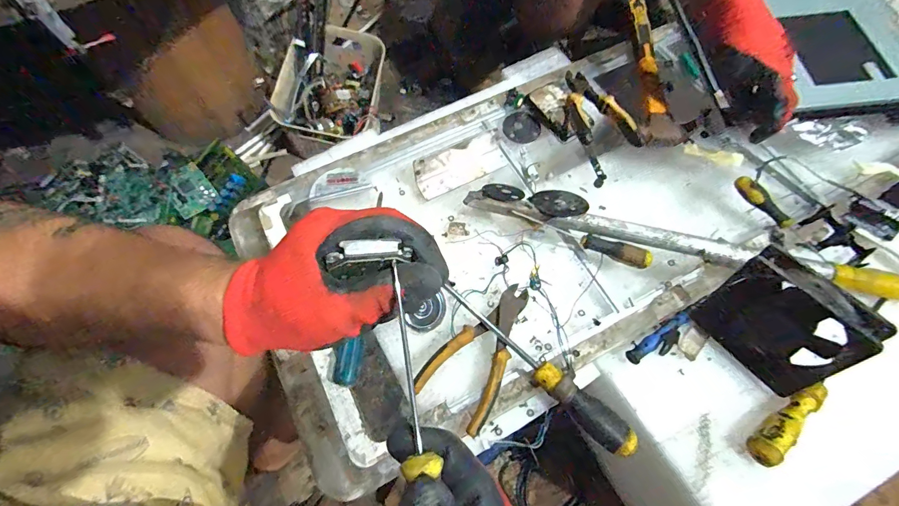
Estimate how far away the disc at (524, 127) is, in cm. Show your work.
Edges: (501, 128), (541, 128)
True size across the view ≈ 5.9 cm
Size in the image = 541 - 501 = 40 px
Focal length ≈ 390 px
Depth = focal length * true size / size in the image = 390 * 5.9 / 40 = 57.5 cm
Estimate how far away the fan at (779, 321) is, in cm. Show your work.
Edges: (742, 265), (856, 364)
True size across the view ≈ 15.9 cm
Size in the image = sqrt((856 - 742)^2 + (364 - 265)^2) = 151 px
Depth = focal length * true size / size in the image = 390 * 15.9 / 151 = 41.1 cm
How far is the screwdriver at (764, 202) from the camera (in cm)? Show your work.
Edges: (738, 177), (788, 227)
True size across the view ≈ 9.3 cm
Size in the image = sqrt((788 - 738)^2 + (227 - 177)^2) = 71 px
Depth = focal length * true size / size in the image = 390 * 9.3 / 71 = 51.1 cm
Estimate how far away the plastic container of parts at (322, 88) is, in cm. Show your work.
Edges: (328, 24), (328, 143)
True size across the view ≈ 26.7 cm
Size in the image = 143 - 24 = 119 px
Depth = focal length * true size / size in the image = 390 * 26.7 / 119 = 87.5 cm
